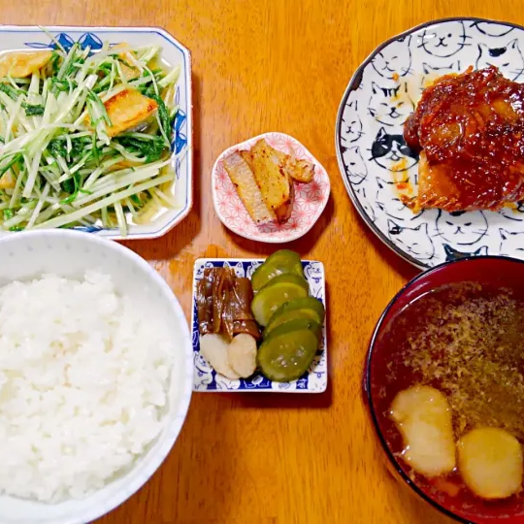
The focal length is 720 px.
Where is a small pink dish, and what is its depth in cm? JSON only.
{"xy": [301, 202], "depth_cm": 41.1}
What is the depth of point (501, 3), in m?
0.470
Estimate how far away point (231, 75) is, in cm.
44.3
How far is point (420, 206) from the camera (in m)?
0.404
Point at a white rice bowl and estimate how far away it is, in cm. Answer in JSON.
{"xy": [48, 386], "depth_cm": 30.3}
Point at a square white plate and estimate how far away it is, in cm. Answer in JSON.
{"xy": [42, 41], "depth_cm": 43.1}
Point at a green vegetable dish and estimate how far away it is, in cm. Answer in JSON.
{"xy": [73, 139], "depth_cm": 41.5}
